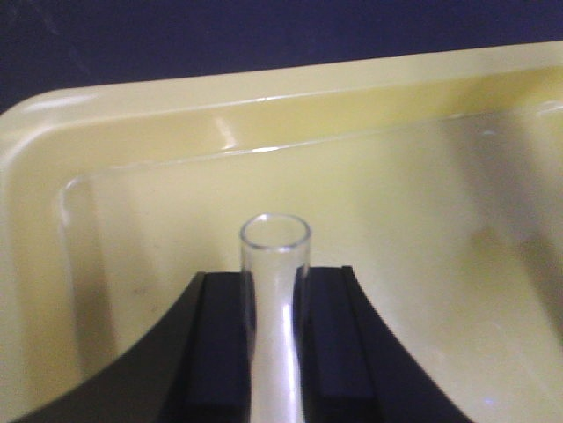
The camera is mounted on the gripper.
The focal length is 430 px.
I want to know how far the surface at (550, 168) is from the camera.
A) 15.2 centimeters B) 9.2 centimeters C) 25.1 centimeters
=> C
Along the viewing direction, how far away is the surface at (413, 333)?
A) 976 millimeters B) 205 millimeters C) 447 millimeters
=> B
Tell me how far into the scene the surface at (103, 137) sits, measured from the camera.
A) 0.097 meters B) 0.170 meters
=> B
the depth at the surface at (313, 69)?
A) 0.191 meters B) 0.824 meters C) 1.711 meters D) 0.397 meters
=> A
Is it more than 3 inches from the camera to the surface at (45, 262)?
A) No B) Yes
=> B
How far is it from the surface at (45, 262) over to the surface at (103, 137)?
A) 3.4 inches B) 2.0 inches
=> B
